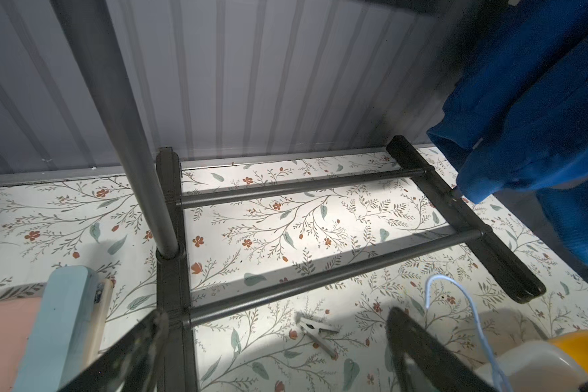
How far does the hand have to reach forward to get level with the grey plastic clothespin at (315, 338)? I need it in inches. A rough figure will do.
5 inches

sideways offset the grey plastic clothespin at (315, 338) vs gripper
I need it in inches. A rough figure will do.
Right 2 inches

